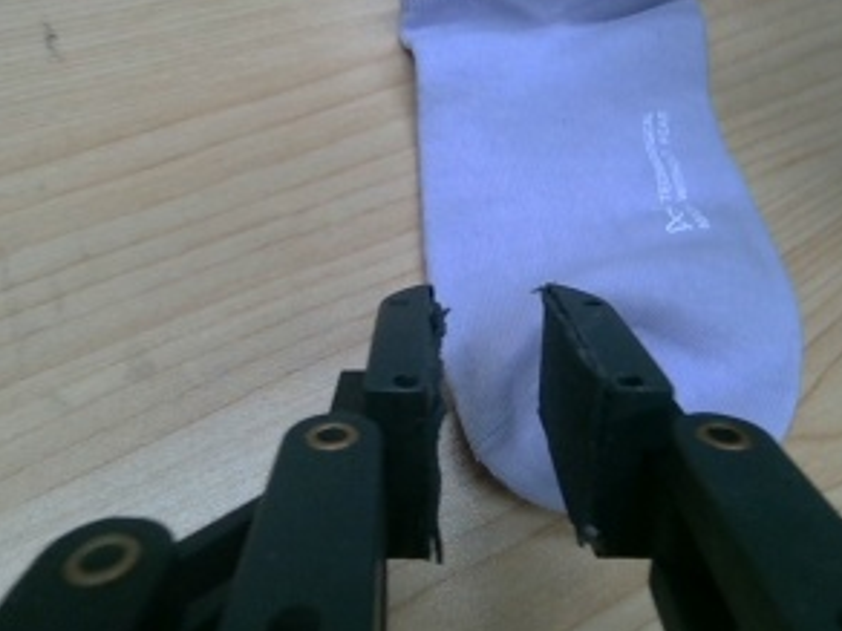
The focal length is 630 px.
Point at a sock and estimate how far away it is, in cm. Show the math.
Position in the image: (586, 194)
Edge pixels: (425, 243), (743, 183)
Size in pixels = √((743 - 425)² + (243 - 183)²) = 324 px
True size ≈ 7.9 cm
Depth = focal length × true size / size in pixels = 630 × 7.9 / 324 = 15.4 cm
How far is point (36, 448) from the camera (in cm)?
11.8
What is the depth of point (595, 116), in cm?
16.4
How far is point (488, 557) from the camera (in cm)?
11.6
